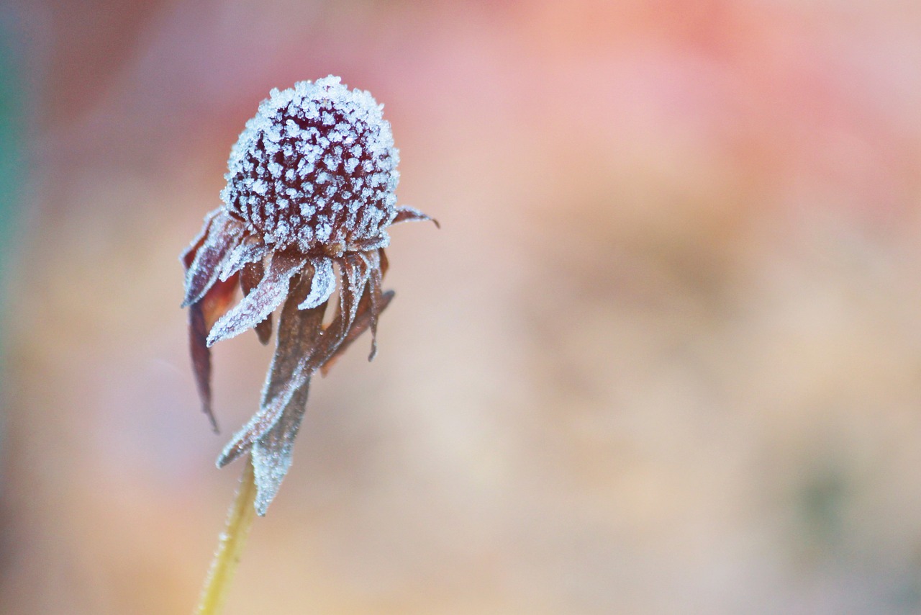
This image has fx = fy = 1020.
### depth of the curled petal at (302, 358)
I need it in centimeters.
Approximately 8.6 cm.

### Need depth of the frozen flower from the camera. I need it in centimeters.
It's 8.5 cm away.

### distance from camera to pixel (342, 263)? I need it in centimeters.
It's roughly 8.6 cm from the lens.

### the depth at pixel (340, 204)? I need it in centimeters.
Around 8.4 cm.

### Pixel (291, 413) closer than 4 cm to the lens?
No

### Along the viewing direction, how far away is pixel (298, 373)? I need it in centimeters.
Its depth is about 8.4 cm.

